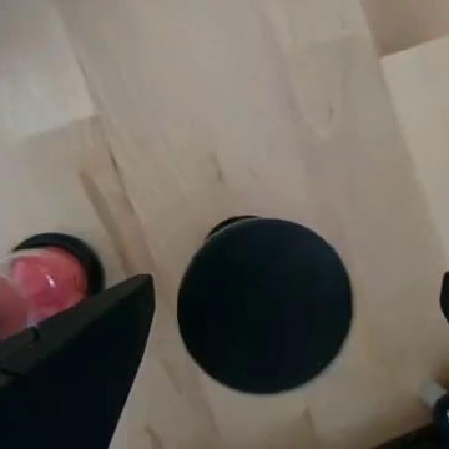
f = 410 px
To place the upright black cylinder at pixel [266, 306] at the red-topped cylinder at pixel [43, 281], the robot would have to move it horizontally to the left in the image.
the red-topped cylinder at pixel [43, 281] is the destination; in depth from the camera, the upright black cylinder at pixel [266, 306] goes farther
